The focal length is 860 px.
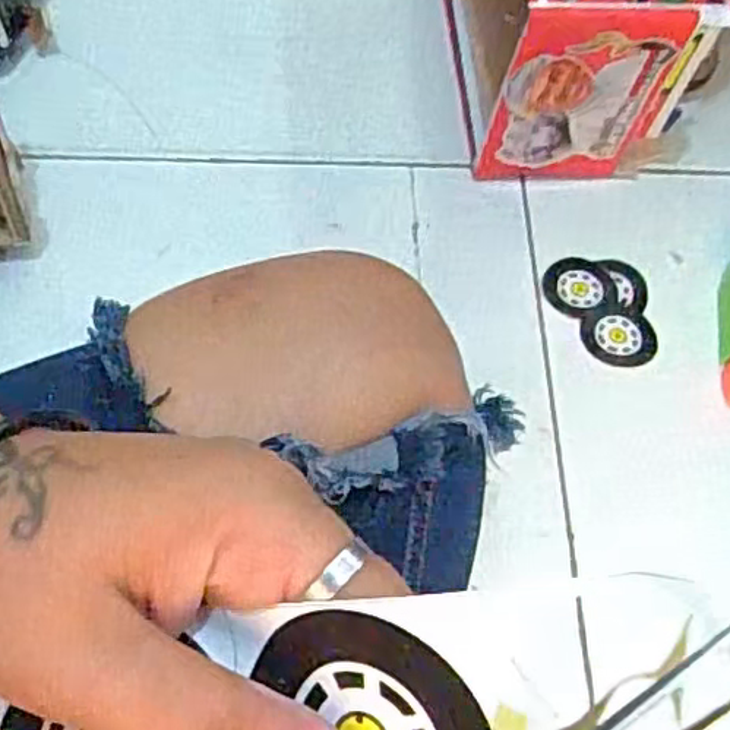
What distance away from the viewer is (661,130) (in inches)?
26.05

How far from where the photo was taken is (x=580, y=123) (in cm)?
60.8

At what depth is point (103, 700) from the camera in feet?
0.463

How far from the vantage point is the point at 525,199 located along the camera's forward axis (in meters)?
0.644

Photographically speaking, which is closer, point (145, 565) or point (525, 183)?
point (145, 565)

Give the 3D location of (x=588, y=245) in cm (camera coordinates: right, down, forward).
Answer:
(15.6, -8.5, 65.9)

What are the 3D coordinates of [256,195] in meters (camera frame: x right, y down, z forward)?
(-0.084, -0.125, 0.643)

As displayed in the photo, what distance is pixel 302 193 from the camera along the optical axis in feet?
2.095

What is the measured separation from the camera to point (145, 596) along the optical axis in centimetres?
15.1

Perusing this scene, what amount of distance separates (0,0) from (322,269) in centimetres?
37.5

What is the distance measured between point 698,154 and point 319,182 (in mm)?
280

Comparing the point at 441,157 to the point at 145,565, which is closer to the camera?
the point at 145,565

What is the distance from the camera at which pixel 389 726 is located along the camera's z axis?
14.6 cm

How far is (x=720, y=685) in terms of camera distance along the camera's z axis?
490 millimetres

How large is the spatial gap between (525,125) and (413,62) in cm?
12.9

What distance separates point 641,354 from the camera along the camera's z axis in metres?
0.587

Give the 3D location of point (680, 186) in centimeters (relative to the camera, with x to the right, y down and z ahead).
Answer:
(21.9, -12.5, 66.5)

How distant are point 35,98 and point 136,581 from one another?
586 millimetres

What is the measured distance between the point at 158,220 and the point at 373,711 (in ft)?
1.817

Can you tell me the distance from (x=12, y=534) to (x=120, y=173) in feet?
1.717
